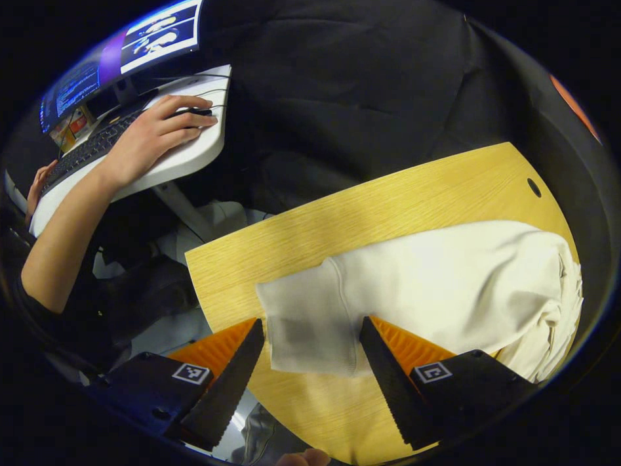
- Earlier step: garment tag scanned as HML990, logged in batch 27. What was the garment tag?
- HML990
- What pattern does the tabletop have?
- Woodgrain
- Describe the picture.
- Two orange and black gripper fingers are over a cream garment on a wooden table, while a person uses a computer at a white desk nearby.
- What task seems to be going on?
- Handling or folding a garment
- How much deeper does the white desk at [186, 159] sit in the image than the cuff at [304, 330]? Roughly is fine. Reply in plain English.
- The white desk at [186, 159] sits 5 cm further back.
